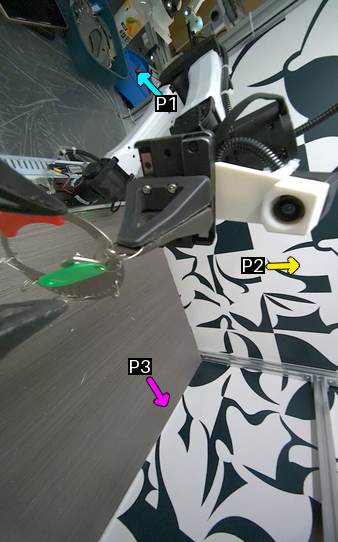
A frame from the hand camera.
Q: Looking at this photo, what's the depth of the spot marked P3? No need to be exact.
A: 63 centimeters
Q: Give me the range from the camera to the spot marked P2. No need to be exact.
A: 59 centimeters
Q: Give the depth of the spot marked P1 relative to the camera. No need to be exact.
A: 74 centimeters
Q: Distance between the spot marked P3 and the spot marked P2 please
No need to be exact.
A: 61 centimeters
